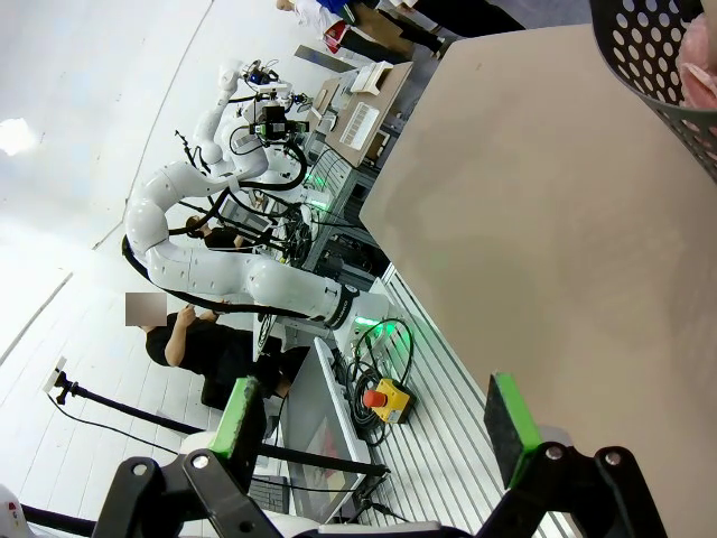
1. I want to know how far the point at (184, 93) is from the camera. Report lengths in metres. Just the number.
3.456
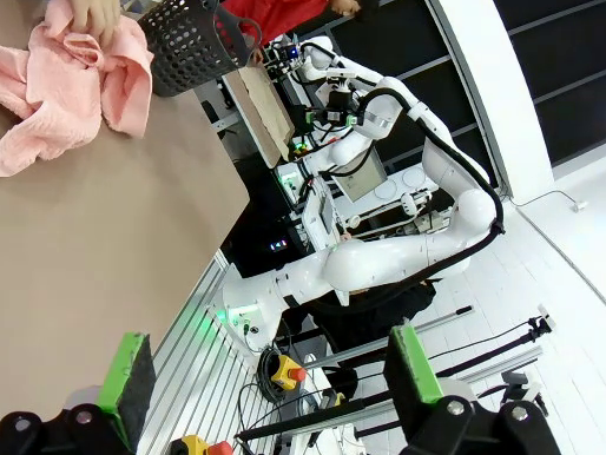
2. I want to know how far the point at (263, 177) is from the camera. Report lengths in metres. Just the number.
2.059
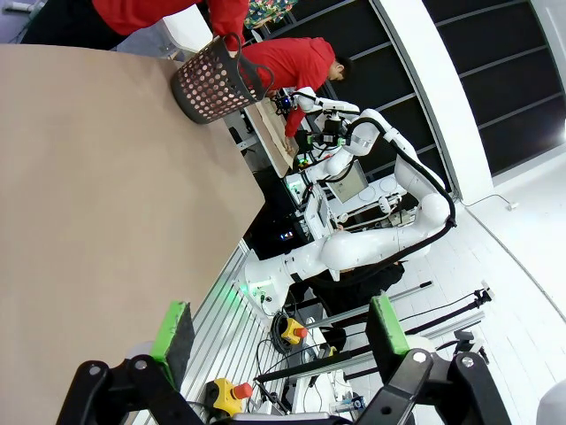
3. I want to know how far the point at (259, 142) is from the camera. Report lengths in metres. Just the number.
2.090
